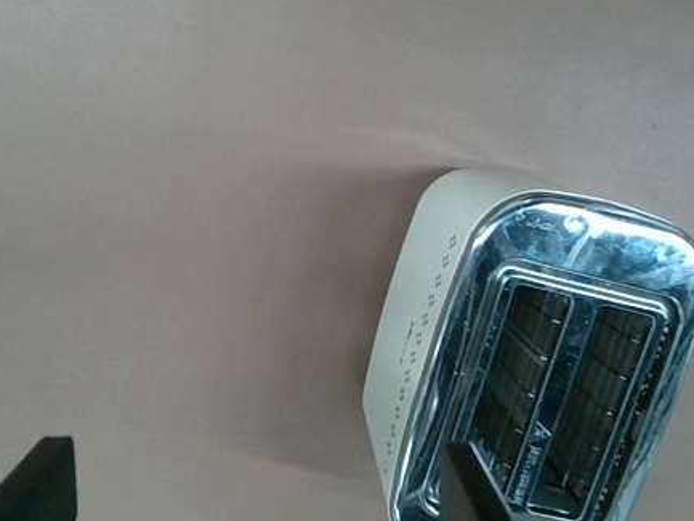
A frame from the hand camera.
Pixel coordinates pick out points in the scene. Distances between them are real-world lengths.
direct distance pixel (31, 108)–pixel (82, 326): 19 centimeters
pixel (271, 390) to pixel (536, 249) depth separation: 20 centimeters
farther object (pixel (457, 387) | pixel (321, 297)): Pixel (321, 297)
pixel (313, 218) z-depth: 53 centimeters
